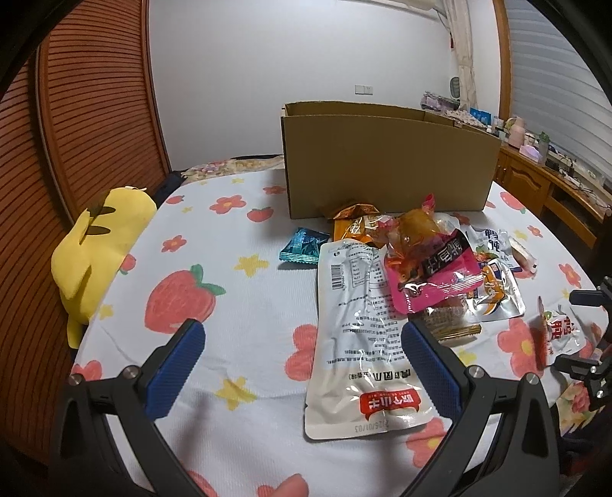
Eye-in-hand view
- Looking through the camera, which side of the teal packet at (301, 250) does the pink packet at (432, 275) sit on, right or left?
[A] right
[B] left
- [A] right
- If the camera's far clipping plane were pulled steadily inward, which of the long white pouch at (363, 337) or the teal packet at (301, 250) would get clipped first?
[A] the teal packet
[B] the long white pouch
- [A] the teal packet
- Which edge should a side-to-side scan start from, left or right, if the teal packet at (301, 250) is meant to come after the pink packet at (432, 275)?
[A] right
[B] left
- [A] right
